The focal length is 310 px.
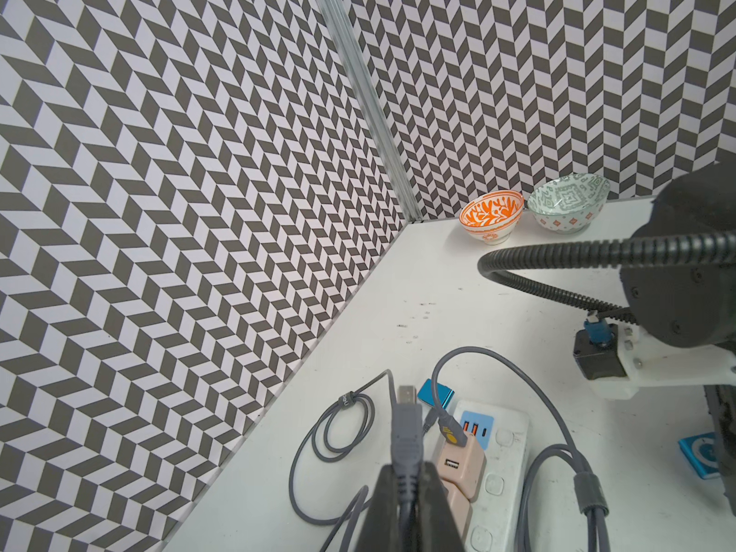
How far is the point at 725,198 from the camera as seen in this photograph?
0.107 m

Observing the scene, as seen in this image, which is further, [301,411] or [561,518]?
[301,411]

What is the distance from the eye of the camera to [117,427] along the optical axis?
1.285ft

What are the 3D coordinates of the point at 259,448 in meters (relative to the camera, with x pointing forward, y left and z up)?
(0.451, 0.156, -0.238)

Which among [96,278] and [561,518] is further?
[96,278]

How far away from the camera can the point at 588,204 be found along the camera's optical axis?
480 millimetres

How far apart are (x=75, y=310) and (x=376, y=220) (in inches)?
20.33

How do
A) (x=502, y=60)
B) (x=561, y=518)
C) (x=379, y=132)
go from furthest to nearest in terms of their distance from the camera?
(x=379, y=132) → (x=502, y=60) → (x=561, y=518)

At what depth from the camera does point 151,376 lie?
417mm

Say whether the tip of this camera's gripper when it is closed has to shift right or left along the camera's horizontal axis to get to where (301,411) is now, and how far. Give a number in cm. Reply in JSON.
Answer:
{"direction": "left", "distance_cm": 10.7}

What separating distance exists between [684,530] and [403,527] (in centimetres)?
28.6

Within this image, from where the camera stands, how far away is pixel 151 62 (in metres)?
0.423

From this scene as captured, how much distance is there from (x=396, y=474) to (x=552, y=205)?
56.1 centimetres

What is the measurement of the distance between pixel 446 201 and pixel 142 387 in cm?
65.5

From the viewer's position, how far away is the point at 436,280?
1.817 feet

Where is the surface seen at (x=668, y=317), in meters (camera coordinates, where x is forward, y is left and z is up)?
(0.124, -0.131, -0.016)

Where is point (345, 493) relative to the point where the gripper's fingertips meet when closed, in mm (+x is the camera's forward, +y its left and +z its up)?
(253, 34, -178)

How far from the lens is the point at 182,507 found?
0.438 meters

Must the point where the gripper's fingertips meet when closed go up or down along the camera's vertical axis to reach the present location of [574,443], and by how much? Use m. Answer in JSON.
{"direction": "down", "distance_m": 0.093}

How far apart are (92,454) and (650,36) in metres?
0.869

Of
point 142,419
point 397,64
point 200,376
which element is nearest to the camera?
point 142,419

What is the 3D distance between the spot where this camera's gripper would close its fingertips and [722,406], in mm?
212

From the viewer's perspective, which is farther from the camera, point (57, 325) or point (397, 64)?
point (397, 64)

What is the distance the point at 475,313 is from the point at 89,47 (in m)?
0.551

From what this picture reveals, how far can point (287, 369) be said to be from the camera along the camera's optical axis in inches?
21.98

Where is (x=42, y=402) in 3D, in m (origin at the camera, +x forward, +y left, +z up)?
(0.349, 0.342, -0.126)

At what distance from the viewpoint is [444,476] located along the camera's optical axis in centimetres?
24.7
